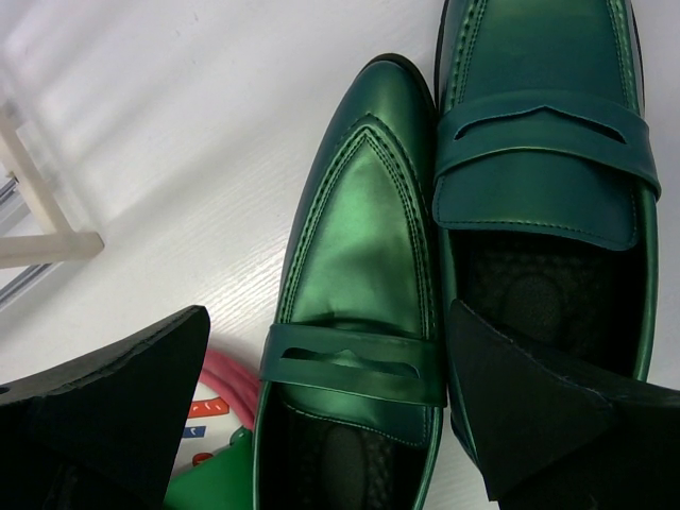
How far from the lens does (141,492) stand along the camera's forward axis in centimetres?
9.9

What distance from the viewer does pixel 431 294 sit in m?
0.20

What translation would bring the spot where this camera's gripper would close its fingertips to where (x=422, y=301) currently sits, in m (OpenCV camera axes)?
(0.044, 0.001, 0.053)

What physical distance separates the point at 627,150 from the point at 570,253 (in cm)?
5.7

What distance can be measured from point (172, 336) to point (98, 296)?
0.24 m

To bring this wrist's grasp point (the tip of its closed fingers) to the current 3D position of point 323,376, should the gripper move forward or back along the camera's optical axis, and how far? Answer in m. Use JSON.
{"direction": "forward", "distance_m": 0.050}

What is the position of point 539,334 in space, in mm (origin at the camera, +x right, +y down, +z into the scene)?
(96, 37, 204)

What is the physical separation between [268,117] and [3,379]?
32.0 cm

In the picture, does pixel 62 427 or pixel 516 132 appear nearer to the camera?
pixel 62 427

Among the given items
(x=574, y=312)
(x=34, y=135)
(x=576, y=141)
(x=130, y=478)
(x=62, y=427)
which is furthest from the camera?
(x=34, y=135)

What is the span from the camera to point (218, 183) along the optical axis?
283 millimetres

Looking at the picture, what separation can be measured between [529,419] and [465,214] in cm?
8.7

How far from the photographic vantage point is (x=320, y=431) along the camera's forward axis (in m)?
0.25

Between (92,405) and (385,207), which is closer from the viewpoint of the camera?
(92,405)

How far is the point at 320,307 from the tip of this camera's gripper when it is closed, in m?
0.07

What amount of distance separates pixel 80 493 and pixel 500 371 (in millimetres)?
92

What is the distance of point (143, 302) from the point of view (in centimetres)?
30.9

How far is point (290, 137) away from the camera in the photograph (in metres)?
0.27

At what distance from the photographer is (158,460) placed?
0.11 m

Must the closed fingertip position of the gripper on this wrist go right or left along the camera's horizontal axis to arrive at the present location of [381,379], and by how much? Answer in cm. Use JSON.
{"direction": "right", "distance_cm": 2.3}

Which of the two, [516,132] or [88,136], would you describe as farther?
[88,136]

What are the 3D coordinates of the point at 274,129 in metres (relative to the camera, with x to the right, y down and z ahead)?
(-0.043, -0.083, 0.269)

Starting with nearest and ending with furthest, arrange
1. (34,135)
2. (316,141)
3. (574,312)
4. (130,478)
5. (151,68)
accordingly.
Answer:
(130,478) < (574,312) < (316,141) < (151,68) < (34,135)

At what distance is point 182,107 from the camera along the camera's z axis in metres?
0.28

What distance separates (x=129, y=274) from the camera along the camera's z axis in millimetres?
310

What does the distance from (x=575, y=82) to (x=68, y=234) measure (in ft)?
1.04

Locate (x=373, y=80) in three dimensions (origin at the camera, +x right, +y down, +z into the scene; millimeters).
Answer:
(15, -85, 200)
